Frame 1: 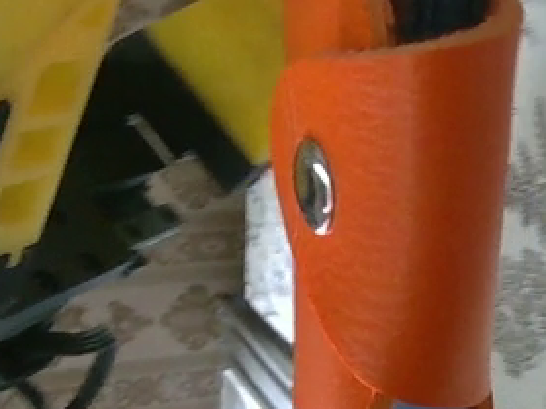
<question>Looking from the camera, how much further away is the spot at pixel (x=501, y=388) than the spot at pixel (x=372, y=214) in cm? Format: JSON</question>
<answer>{"estimate_cm": 26.2}</answer>
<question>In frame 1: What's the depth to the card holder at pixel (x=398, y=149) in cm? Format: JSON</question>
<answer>{"estimate_cm": 6.7}</answer>
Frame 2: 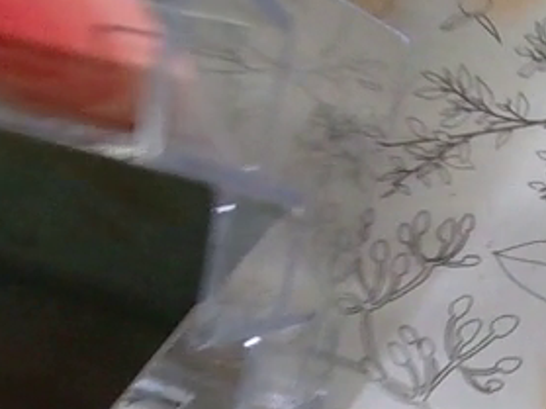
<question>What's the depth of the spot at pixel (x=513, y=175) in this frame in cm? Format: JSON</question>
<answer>{"estimate_cm": 15.4}</answer>
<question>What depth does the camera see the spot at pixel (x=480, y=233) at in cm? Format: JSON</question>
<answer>{"estimate_cm": 15.7}</answer>
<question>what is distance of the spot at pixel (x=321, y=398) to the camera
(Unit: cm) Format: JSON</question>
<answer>{"estimate_cm": 17.3}</answer>
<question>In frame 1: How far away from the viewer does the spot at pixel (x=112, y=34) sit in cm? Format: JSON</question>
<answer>{"estimate_cm": 66.5}</answer>
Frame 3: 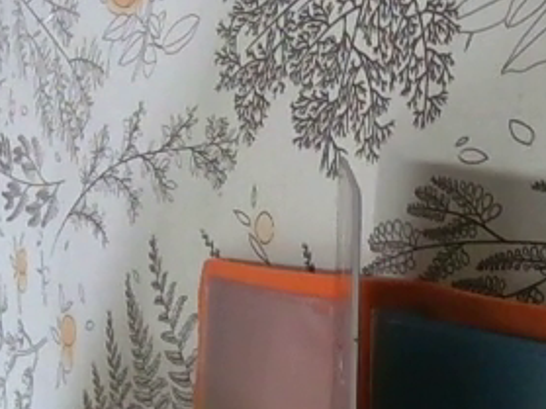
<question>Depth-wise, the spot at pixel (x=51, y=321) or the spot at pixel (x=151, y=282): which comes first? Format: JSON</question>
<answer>{"estimate": "spot at pixel (x=151, y=282)"}</answer>
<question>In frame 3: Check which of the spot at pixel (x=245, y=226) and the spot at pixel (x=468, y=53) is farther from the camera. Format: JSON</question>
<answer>{"estimate": "spot at pixel (x=245, y=226)"}</answer>
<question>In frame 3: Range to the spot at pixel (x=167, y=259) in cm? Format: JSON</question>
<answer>{"estimate_cm": 21.2}</answer>
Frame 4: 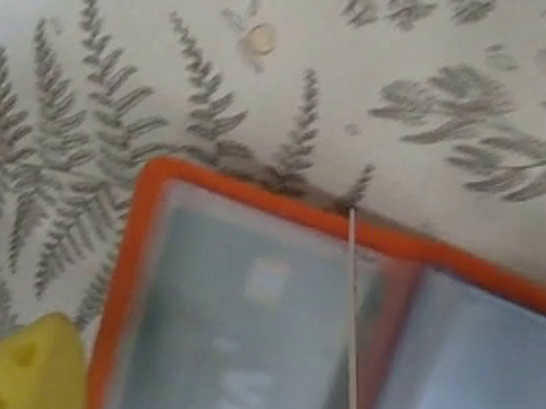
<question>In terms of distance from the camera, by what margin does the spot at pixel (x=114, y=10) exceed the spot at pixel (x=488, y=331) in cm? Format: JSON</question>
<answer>{"estimate_cm": 5.2}</answer>
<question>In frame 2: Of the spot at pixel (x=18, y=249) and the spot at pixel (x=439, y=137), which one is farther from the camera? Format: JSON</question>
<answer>{"estimate": "spot at pixel (x=439, y=137)"}</answer>
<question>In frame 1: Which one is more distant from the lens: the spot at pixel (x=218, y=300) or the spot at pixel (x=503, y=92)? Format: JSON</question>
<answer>{"estimate": "spot at pixel (x=218, y=300)"}</answer>
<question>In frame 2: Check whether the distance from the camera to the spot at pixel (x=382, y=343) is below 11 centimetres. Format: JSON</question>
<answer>{"estimate": false}</answer>
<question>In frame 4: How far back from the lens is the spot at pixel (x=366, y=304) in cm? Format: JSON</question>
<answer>{"estimate_cm": 17.9}</answer>
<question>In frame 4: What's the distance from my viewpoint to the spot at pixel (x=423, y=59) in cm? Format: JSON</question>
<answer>{"estimate_cm": 17.8}</answer>
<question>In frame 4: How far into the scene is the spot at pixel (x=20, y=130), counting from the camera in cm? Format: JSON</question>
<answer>{"estimate_cm": 24.0}</answer>
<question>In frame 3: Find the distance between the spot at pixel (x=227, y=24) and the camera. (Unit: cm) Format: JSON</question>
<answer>{"estimate_cm": 19.2}</answer>
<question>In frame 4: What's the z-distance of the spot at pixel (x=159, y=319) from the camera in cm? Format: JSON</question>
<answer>{"estimate_cm": 19.4}</answer>
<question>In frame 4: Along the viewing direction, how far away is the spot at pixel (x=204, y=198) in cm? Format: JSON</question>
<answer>{"estimate_cm": 18.4}</answer>
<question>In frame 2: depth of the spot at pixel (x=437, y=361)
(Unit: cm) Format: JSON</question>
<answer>{"estimate_cm": 16.3}</answer>
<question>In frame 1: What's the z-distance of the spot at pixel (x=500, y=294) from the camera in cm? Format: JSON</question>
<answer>{"estimate_cm": 33.2}</answer>
